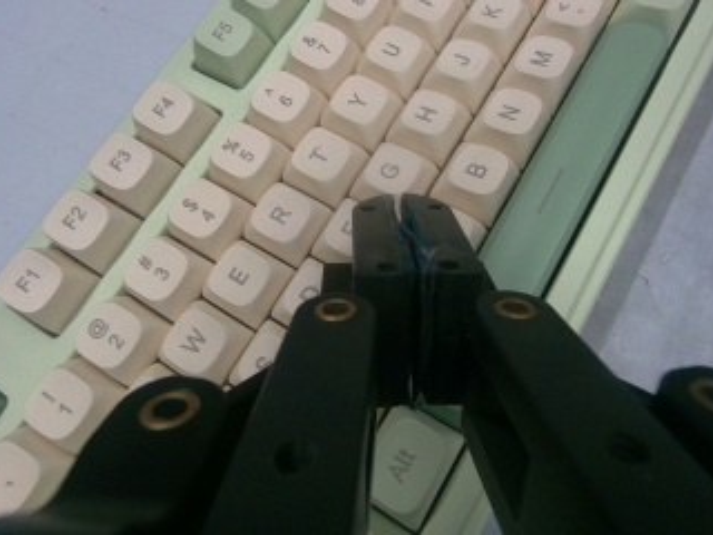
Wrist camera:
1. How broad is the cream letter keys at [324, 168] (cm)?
1.6 centimetres
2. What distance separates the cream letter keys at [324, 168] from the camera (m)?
Depth: 0.126 metres.
